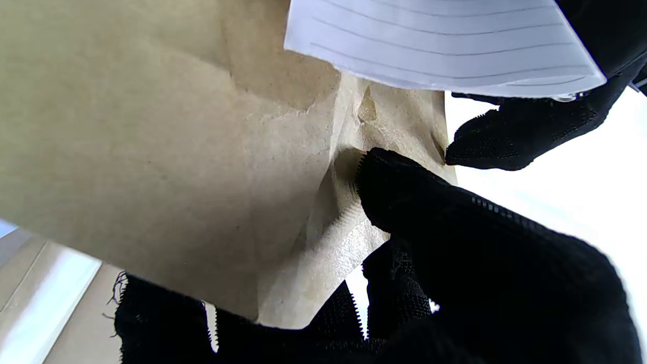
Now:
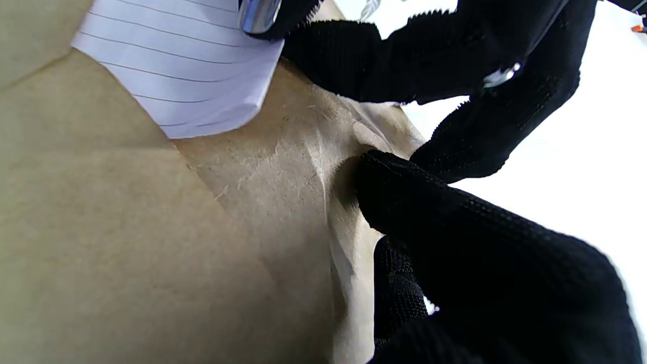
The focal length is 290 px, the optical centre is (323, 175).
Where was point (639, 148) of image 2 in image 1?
[636, 240]
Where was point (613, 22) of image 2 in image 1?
[642, 115]
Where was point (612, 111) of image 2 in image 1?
[619, 198]
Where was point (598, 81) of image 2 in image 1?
[613, 166]
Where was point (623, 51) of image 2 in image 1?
[644, 145]
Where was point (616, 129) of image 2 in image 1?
[619, 216]
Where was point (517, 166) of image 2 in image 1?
hidden
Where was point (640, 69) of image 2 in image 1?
out of view
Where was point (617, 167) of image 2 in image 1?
[611, 253]
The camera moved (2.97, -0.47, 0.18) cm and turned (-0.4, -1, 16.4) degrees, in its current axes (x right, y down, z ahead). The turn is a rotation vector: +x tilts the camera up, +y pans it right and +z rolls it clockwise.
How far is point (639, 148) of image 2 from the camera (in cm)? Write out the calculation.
Same point in image 1: (636, 240)
Lens distortion: too large to triangulate
Estimated depth ≈ 62.1 cm
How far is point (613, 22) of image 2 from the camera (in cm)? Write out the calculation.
Same point in image 1: (642, 115)
Lens distortion: too large to triangulate
Estimated depth ≈ 81.4 cm
